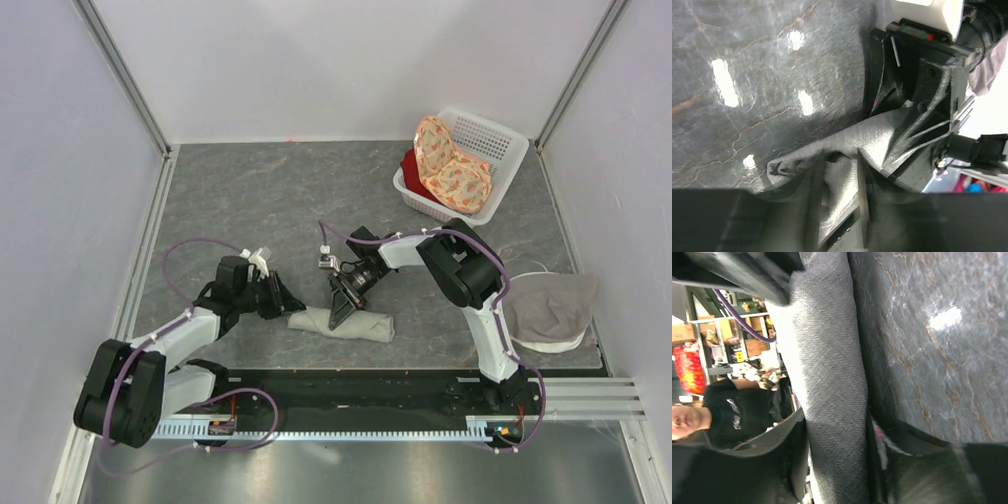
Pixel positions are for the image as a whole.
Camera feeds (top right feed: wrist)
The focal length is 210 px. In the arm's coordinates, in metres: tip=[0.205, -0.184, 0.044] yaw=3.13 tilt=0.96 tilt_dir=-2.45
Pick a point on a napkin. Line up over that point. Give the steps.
Napkin: at (845, 142)
Where the gripper would land: (805, 138)
Error right in the image ~ 0.026 m
Error up in the image ~ -0.006 m
Image right, in the arm's axes = (cos(yaw), sin(yaw)) = (cos(3.13), sin(3.13)) = (-1.000, 0.012)
Image up, in the arm's axes = (-sin(yaw), cos(yaw)) = (-0.012, -1.000)
Move = error right * image right + error up * image up = 0.026 * (-1.000, 0.012) + (-0.006) * (-0.012, -1.000) = (-0.026, 0.006) m
Goal = tip + move = (0.205, -0.184) + (-0.026, 0.006) = (0.179, -0.178) m
Distance to move = sqrt((-0.026)**2 + 0.006**2) = 0.027 m
Already lined up (within 0.02 m)? 0.027 >= 0.02, so no
